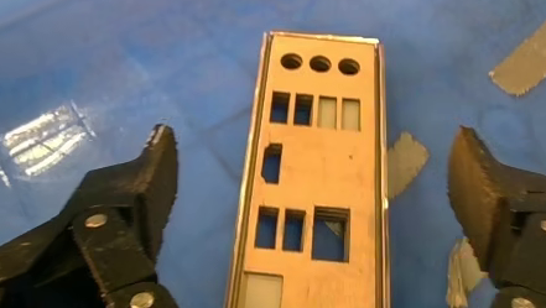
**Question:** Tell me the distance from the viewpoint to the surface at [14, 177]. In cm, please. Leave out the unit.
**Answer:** 20.3

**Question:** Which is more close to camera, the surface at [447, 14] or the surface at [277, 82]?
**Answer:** surface at [277, 82]

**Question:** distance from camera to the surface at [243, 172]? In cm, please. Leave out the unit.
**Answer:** 18.9

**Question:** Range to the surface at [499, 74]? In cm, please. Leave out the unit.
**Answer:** 23.2

